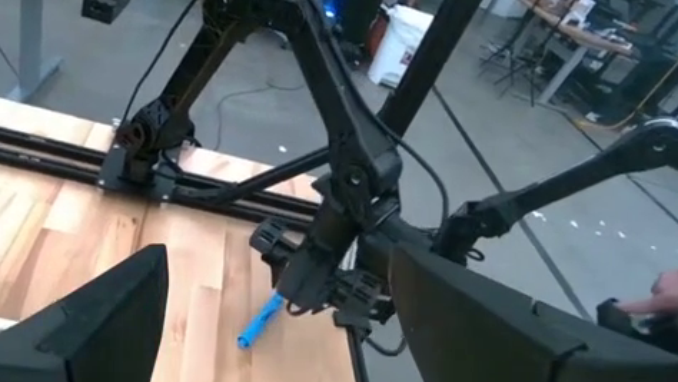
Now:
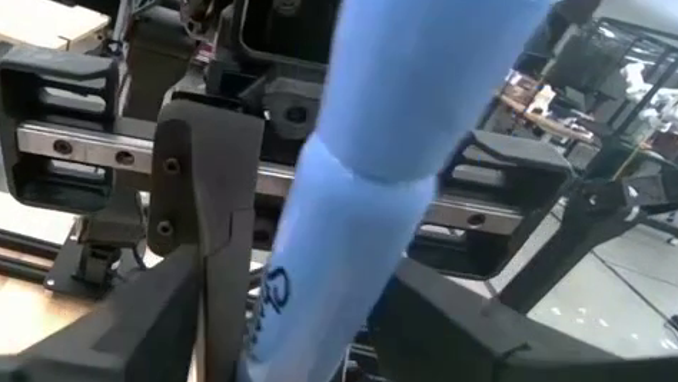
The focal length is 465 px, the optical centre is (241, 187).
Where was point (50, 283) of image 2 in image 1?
[101, 183]
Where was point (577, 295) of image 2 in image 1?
[598, 209]
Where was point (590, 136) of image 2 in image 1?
[629, 48]
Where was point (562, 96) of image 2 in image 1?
[604, 5]
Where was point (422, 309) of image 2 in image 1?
on the gripper
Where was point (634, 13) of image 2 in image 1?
out of view
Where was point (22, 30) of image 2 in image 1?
out of view
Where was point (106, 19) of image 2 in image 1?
out of view
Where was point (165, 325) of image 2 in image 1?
on the gripper
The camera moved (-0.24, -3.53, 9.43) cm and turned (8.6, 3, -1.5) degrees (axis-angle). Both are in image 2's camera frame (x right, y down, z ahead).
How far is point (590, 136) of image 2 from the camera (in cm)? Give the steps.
In image 1: (629, 48)
Lens distortion: small
Without the rotation = (629, 48) rotated by (-8.6, -3, 1.5) degrees = (581, 134)
Parallax in x = 581 - 590 = -9 px, too small to triangulate
Estimated depth ≈ 419.5 cm
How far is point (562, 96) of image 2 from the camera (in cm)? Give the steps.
In image 1: (604, 5)
Lens distortion: small
Without the rotation = (604, 5) rotated by (-8.6, -3, 1.5) degrees = (555, 95)
Parallax in x = 555 - 562 = -7 px, too small to triangulate
Estimated depth ≈ 447.8 cm
